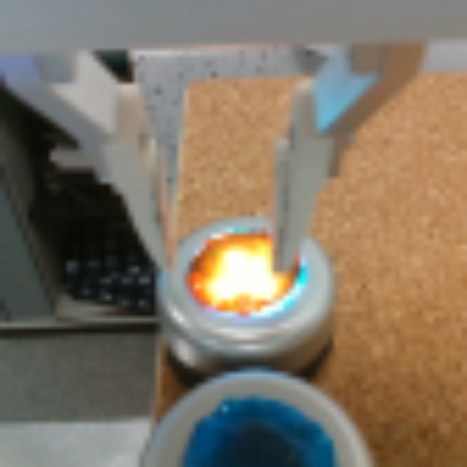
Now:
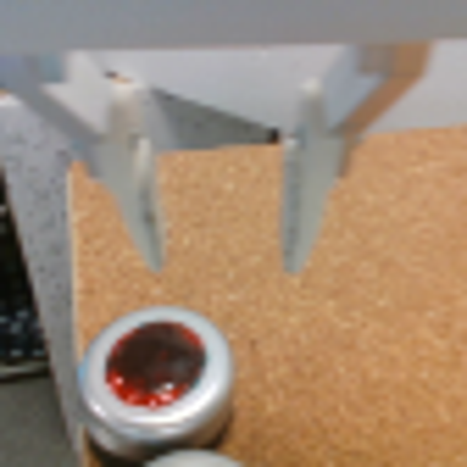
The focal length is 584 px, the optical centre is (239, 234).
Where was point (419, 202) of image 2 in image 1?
out of view
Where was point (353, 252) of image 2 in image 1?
out of view
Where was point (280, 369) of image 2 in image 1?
[393, 311]
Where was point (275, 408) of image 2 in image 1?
[382, 352]
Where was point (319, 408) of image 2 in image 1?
[438, 361]
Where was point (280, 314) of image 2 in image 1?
[401, 251]
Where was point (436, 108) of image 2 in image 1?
out of view
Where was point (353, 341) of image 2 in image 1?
out of view
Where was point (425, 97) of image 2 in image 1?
out of view
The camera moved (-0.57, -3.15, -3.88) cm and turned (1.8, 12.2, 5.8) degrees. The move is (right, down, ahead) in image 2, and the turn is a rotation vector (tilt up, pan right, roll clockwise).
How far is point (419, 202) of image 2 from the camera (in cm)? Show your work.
In image 1: out of view, so can't triangulate
Estimated depth ≈ 39.7 cm
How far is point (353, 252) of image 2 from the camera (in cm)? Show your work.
In image 1: out of view, so can't triangulate
Estimated depth ≈ 35.8 cm
